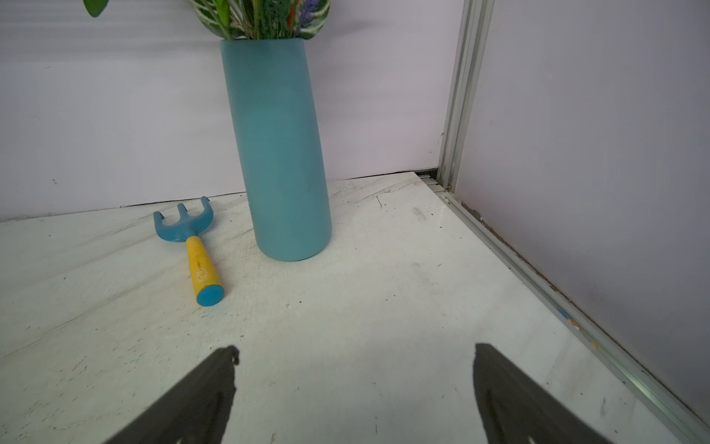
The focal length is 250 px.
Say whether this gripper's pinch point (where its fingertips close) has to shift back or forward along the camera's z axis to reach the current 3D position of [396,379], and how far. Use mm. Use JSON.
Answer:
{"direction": "forward", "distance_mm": 106}

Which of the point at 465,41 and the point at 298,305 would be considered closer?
the point at 298,305

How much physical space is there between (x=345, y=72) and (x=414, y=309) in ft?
1.111

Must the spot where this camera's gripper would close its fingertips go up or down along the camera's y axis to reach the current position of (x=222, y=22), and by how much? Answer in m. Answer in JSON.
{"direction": "up", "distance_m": 0.202}

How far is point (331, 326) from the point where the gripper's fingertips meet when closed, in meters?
0.153

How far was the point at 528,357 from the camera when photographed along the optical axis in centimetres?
21.3

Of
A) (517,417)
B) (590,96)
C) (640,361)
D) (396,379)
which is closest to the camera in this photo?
(517,417)

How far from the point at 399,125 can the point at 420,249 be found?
0.777 ft

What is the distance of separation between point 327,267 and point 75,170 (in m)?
0.409

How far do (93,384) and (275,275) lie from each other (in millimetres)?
162

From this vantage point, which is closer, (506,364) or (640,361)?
(506,364)

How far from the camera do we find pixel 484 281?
280mm

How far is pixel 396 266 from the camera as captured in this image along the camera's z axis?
0.986ft

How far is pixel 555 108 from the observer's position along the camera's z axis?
30.0 centimetres

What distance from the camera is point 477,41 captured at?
1.279 feet

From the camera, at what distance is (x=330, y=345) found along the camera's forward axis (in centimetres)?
22.4

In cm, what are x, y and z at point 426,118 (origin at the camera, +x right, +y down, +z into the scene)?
(14.1, -17.1, 46.3)

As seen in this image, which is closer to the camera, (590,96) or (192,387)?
(192,387)

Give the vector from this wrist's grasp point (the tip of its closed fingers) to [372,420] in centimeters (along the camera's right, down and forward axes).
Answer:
(1.5, 8.7, 8.4)

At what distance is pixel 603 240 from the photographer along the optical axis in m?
0.269

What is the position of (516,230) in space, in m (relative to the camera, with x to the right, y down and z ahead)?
(0.251, 0.020, 0.377)

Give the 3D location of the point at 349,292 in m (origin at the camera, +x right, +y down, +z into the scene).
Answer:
(-0.002, 0.077, 0.271)

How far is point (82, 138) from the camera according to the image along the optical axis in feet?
1.161

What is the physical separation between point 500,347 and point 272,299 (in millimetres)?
222

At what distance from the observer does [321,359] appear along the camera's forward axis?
21.4cm

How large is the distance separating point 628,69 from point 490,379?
31.6 cm

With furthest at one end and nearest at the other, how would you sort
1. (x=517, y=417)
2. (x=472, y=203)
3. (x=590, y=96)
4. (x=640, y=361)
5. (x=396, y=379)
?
(x=472, y=203) > (x=590, y=96) > (x=640, y=361) > (x=396, y=379) > (x=517, y=417)
